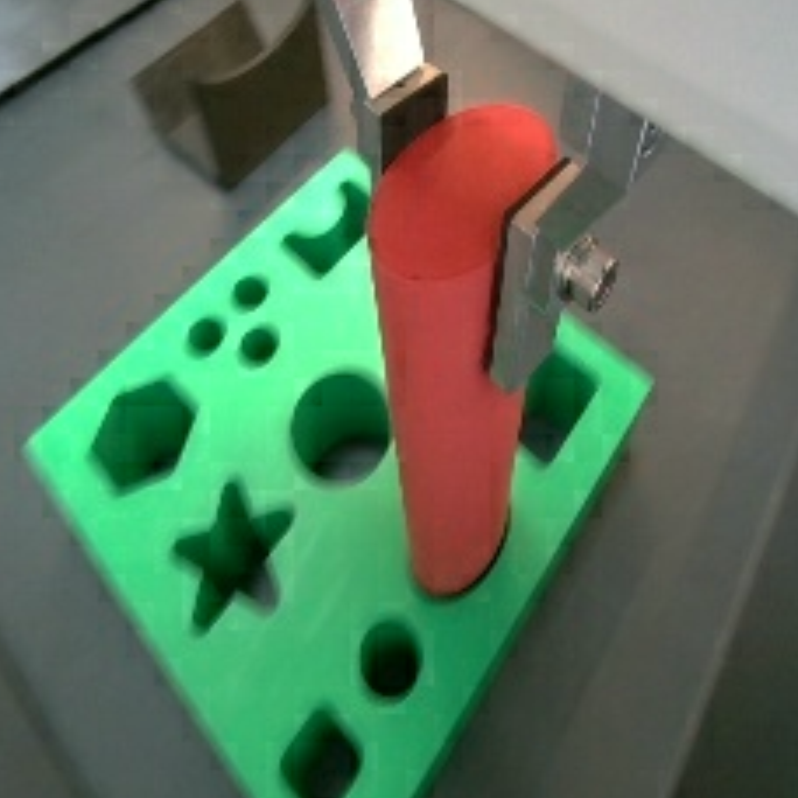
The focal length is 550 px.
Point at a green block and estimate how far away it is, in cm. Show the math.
Pixel: (229, 477)
Opposite edges: (122, 353), (508, 643)
Size in pixels = sqrt((508 - 122)^2 + (643 - 353)^2) = 483 px
Real size ≈ 23.4 cm
Depth = focal length * real size / size in pixels = 550 * 23.4 / 483 = 26.6 cm
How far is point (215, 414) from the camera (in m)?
0.28
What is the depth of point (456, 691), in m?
0.22
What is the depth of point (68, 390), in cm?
35.1
